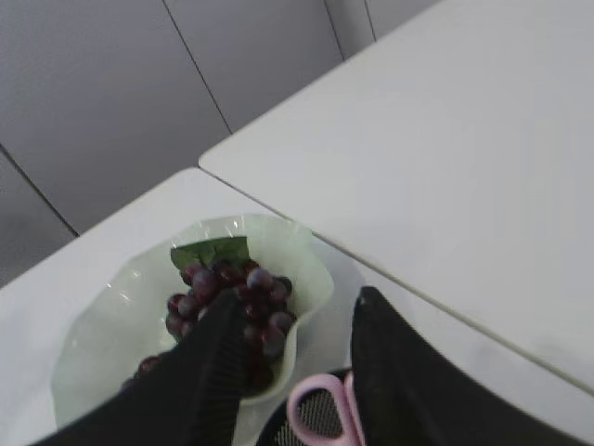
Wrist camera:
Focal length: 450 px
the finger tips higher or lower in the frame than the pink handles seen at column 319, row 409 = Higher.
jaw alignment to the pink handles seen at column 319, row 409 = Right: 1.1 cm / down: 8.0 cm.
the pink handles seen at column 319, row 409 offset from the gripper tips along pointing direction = 3.6 cm.
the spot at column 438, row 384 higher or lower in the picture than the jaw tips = Lower.
